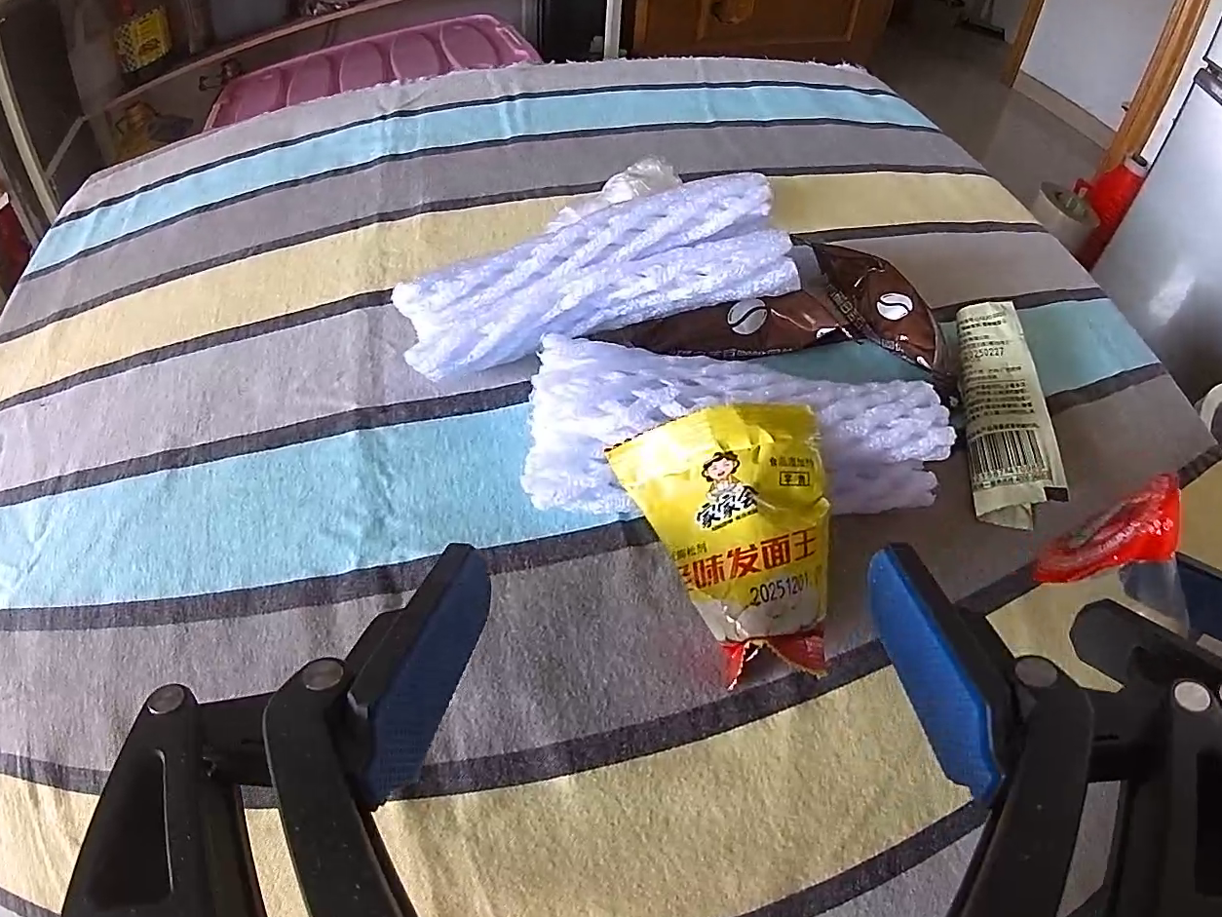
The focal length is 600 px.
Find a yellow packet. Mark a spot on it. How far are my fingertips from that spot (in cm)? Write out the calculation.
Where the fingertips would meet: at (682, 545), depth: about 13.1 cm
Yellow packet: at (754, 527), depth: about 12.0 cm
Forward = object depth - fingertip depth = 12.0 - 13.1 = -1.1 cm
Right of the fingertips: about 1.5 cm
Down from the fingertips: about -0.6 cm
Distance = sqrt(forward^2 + right^2 + down^2) = sqrt((-1.1)^2 + 1.5^2 + (-0.6)^2) = 2.0 cm
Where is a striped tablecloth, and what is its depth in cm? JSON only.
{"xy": [204, 391], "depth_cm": 15.8}
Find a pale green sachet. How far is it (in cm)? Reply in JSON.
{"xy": [1008, 410], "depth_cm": 17.5}
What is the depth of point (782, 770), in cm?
11.6
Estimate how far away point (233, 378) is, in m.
0.163
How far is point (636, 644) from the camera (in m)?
0.133
